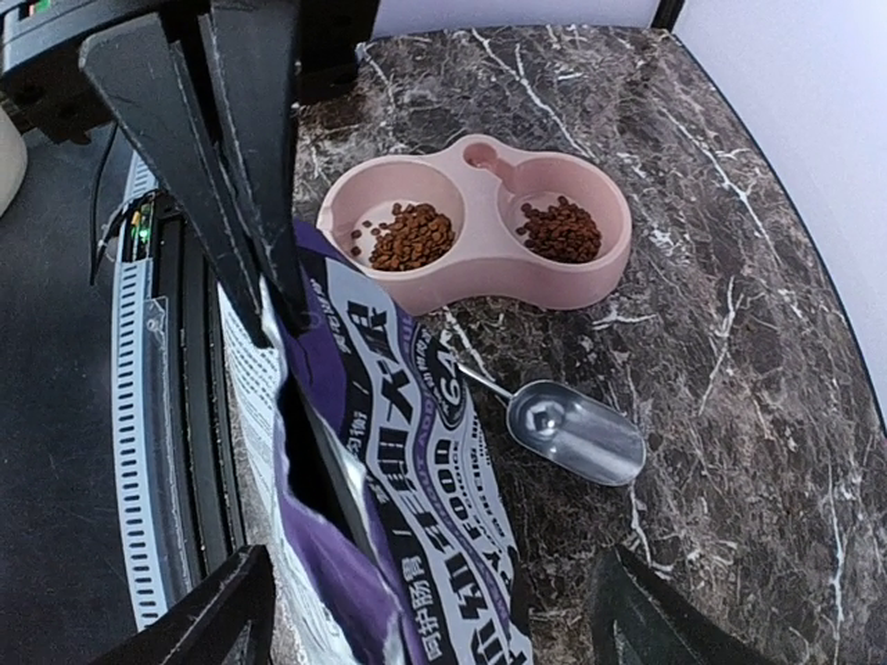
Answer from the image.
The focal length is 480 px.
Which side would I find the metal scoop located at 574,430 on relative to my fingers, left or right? right
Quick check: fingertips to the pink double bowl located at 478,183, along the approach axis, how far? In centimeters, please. 37.8
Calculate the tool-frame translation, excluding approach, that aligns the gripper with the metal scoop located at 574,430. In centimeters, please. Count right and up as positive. (10.8, -12.7)
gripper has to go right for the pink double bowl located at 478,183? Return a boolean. True
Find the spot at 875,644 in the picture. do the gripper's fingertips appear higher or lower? Higher
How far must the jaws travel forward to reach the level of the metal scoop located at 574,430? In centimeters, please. 21.8
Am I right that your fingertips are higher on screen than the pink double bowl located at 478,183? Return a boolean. False
